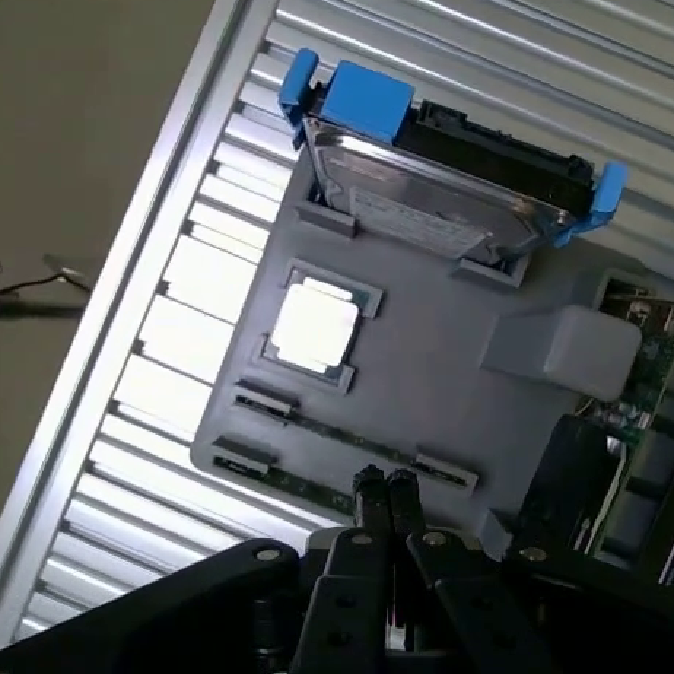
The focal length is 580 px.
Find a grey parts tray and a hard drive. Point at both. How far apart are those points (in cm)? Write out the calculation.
Grey parts tray: pixel (417, 394), depth ≈ 33.5 cm
Hard drive: pixel (426, 178), depth ≈ 19.7 cm
Difference across the image ≈ 9.0 cm
Depth difference = 33.5 - 19.7 = 13.8 cm
Total distance = sqrt(difference across the image^2 + depth difference^2) = sqrt(9.0^2 + 13.8^2) = 16.5 cm
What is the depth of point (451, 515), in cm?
33.2
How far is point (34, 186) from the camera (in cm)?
117.2
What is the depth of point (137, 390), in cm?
35.0
